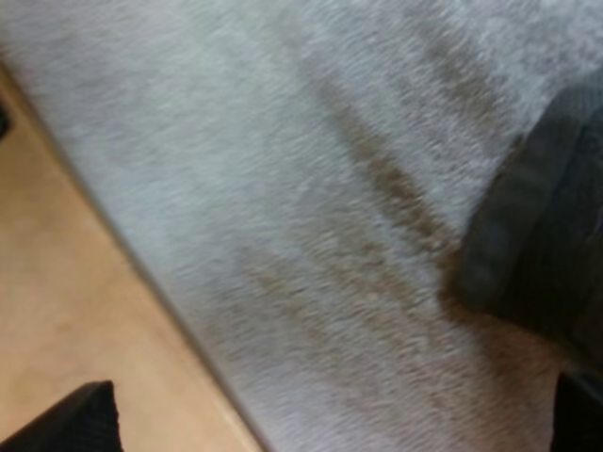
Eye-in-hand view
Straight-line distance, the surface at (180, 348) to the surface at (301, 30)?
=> approx. 14.2 centimeters
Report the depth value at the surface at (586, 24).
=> approx. 21.5 centimeters
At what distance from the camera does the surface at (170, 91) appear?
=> approx. 23.9 centimeters
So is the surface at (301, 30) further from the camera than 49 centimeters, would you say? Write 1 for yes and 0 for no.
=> 0
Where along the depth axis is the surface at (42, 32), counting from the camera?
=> approx. 24.5 centimeters
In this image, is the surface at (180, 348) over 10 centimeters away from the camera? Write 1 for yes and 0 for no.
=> 1
